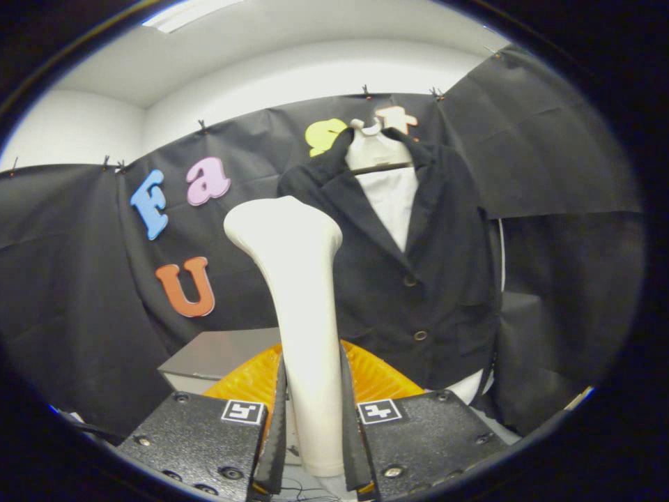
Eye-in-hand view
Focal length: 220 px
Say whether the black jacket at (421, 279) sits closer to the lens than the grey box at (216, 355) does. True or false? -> true
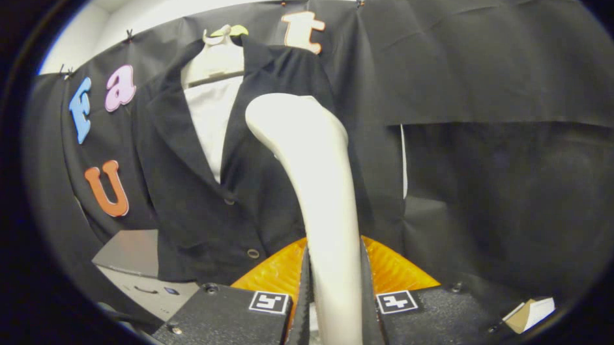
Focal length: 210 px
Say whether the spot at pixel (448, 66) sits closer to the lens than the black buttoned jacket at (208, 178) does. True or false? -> false
